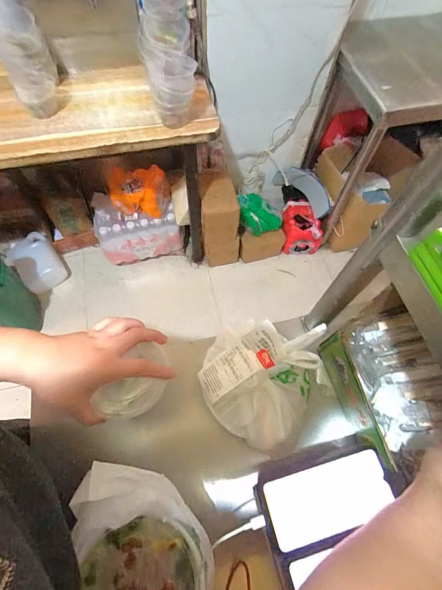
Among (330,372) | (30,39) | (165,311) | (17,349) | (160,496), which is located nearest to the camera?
(17,349)

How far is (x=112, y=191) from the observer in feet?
3.738

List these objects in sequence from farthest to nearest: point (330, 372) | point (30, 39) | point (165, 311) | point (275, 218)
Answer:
point (165, 311) → point (275, 218) → point (30, 39) → point (330, 372)

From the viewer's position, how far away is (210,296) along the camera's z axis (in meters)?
1.513

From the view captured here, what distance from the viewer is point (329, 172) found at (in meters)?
1.426

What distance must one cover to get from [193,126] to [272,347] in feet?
2.203

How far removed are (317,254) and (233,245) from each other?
42.6 centimetres

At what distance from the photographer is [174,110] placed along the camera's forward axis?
2.475ft

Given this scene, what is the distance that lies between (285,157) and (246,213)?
275mm

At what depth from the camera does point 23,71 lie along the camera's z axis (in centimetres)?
79.4

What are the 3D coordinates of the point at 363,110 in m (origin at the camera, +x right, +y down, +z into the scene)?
(0.552, -0.713, 1.166)

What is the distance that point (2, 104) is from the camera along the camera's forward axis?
0.791m

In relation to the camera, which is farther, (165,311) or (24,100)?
(165,311)

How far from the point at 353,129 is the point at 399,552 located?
1395 millimetres

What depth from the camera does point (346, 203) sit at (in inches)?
51.18

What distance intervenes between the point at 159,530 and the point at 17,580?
0.664ft

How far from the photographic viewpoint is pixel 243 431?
1.413 ft

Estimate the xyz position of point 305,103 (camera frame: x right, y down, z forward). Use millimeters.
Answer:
(292, -660, 1039)

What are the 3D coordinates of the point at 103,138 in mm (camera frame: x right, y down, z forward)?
(-308, -411, 791)

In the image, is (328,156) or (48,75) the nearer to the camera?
(48,75)

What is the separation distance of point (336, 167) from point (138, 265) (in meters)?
1.033

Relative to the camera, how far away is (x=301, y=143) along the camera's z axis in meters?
1.184

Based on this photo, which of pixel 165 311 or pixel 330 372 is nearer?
pixel 330 372
